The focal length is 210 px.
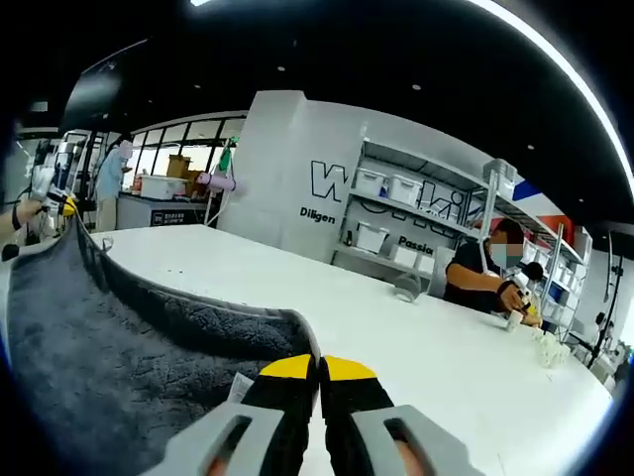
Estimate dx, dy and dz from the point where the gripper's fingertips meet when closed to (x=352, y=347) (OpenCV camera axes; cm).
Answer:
(5.3, 12.1, 24.2)

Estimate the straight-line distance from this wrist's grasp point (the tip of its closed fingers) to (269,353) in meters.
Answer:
0.063

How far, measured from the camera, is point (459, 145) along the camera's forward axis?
206.3 centimetres

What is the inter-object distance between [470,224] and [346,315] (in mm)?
2555

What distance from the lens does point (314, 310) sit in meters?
0.485

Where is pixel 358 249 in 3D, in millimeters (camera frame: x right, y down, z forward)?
(378, -59, 1990)

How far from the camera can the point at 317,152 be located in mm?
2443

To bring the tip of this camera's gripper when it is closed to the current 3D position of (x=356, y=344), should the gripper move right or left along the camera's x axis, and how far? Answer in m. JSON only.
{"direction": "right", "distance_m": 0.063}

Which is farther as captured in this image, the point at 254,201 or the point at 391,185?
the point at 254,201

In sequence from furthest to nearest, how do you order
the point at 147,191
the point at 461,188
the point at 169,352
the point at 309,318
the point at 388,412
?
1. the point at 461,188
2. the point at 147,191
3. the point at 309,318
4. the point at 169,352
5. the point at 388,412

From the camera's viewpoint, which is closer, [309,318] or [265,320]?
[265,320]

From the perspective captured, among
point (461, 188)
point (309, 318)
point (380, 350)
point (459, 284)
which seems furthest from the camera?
point (461, 188)

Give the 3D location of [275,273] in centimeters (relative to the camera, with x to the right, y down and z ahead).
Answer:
(-13.8, 5.7, 66.5)

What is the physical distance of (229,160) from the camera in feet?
7.110

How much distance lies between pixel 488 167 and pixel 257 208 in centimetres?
302.2

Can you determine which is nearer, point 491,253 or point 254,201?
point 491,253

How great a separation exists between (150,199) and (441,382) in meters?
2.530

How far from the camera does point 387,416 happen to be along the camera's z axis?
0.176 ft

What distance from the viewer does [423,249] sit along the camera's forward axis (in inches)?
93.40

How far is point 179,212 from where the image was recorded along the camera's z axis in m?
2.013

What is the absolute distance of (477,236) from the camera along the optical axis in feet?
5.391

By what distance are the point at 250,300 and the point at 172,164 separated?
2840 millimetres

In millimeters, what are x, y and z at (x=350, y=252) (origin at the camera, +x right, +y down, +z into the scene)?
(295, -29, 1954)

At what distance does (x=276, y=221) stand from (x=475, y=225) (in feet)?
8.469

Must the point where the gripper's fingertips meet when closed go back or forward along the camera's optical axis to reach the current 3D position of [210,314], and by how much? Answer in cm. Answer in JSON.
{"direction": "forward", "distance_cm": 2.9}

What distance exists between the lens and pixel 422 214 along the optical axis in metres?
1.738

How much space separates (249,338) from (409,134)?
9.500 feet
